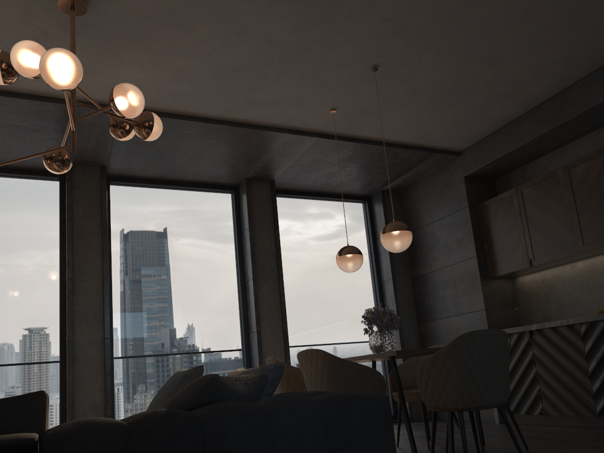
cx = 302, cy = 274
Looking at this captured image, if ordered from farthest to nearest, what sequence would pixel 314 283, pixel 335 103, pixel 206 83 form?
pixel 314 283 > pixel 335 103 > pixel 206 83

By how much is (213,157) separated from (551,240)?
352 centimetres

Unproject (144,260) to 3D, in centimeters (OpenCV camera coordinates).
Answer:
(-173, -15, 570)

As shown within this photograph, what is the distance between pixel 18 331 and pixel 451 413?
406 cm

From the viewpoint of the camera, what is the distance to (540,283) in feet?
18.5

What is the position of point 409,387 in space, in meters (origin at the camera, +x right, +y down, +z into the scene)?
(0.96, 1.02, 4.67)

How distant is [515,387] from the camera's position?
523 cm

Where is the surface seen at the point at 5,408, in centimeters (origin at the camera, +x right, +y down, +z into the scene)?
(-88, 40, 154)

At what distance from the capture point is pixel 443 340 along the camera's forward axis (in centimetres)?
632

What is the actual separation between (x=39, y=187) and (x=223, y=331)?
2.45 m

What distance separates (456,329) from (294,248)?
2188 millimetres

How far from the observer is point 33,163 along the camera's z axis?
5.22 metres

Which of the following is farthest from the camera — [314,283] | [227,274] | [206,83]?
[314,283]

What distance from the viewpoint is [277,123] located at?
16.4ft

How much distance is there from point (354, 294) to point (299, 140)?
7.60 feet

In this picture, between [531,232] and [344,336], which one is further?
[344,336]

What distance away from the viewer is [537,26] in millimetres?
3883

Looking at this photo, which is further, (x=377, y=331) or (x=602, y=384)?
(x=602, y=384)

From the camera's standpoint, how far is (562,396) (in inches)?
188

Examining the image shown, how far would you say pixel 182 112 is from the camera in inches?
182

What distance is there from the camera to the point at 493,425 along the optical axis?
17.5ft

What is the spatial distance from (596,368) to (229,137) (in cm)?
392

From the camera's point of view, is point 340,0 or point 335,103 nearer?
point 340,0
